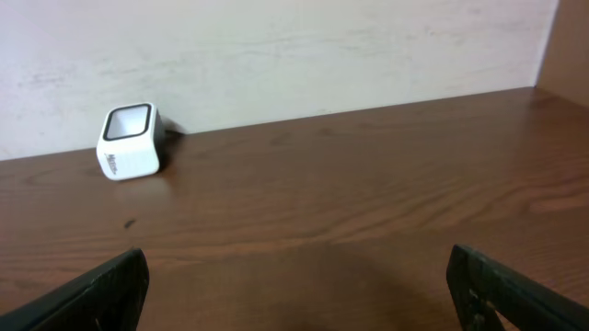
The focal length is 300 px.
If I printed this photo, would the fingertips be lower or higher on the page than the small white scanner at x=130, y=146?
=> Lower.
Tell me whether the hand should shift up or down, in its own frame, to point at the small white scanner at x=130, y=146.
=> Down.
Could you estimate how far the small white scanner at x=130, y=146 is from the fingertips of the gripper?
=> 44.7 cm.
